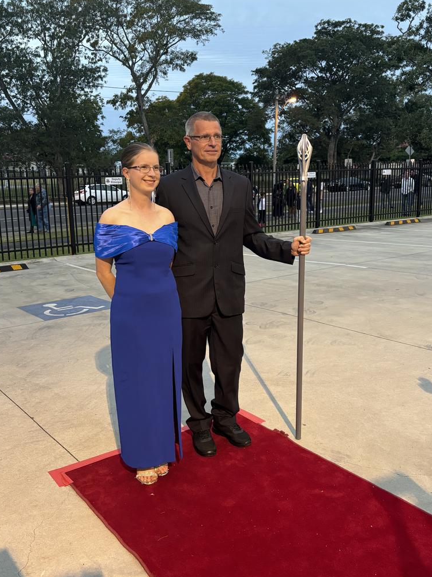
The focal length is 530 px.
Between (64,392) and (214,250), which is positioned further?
(64,392)

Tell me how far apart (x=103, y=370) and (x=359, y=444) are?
8.03 ft

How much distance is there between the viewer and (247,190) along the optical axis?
10.9 ft

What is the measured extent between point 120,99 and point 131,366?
38.6 metres

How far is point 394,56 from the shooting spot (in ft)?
127

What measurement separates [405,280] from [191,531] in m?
7.11

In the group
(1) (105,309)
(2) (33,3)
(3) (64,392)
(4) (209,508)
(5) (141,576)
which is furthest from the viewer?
(2) (33,3)

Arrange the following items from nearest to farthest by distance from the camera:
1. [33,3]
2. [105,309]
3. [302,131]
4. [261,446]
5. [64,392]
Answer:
1. [261,446]
2. [64,392]
3. [105,309]
4. [33,3]
5. [302,131]

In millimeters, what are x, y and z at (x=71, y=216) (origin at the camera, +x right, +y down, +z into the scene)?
(-3479, -1733, 12706)

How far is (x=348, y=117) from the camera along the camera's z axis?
158ft

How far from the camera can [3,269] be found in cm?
1079

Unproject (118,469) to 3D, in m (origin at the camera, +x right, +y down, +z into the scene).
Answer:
(-0.59, 1.09, 3.19)

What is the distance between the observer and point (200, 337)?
331 centimetres

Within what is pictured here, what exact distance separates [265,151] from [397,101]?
14547 millimetres

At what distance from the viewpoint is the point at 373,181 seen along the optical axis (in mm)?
18386

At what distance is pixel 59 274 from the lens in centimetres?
1021

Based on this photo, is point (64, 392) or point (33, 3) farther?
point (33, 3)

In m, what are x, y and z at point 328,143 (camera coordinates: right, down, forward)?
(10.66, -13.72, 50.15)

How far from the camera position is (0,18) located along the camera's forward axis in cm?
3311

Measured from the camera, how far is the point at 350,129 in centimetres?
4878

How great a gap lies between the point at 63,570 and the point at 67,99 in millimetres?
37305

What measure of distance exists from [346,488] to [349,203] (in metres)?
19.2
